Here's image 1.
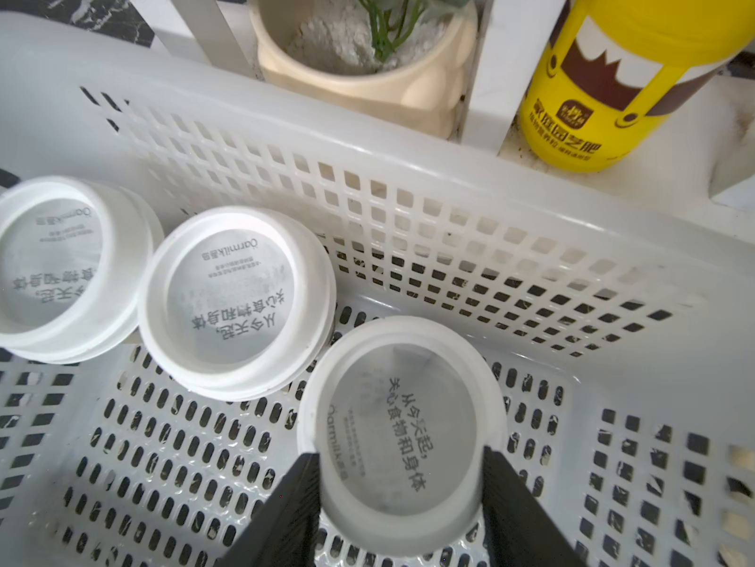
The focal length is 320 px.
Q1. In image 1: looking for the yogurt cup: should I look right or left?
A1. left

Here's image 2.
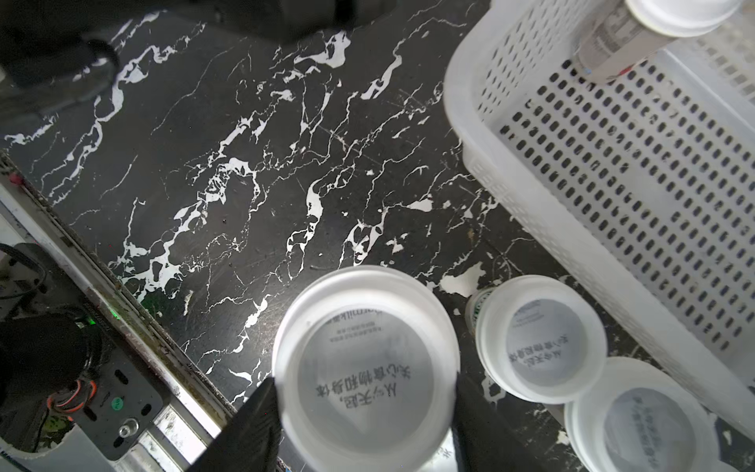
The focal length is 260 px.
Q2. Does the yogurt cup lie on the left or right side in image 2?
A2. right

